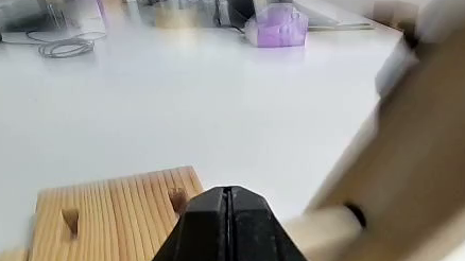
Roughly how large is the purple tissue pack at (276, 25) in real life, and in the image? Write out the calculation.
True span ≈ 13.5 cm
Edge pixels: (245, 25), (307, 25)
Span in the image = 307 − 245 = 62 px
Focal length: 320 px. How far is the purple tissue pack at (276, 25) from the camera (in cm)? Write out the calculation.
Distance from the camera = focal length × true span / span in the image = 320 × 13.5 / 62 = 69.7 cm
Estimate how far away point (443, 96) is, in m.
0.086
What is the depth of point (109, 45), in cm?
67.8
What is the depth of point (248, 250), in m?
0.068
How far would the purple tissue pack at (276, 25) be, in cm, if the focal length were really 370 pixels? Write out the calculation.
Distance from the camera = focal length × true span / span in the image = 370 × 13.5 / 62 = 80.6 cm
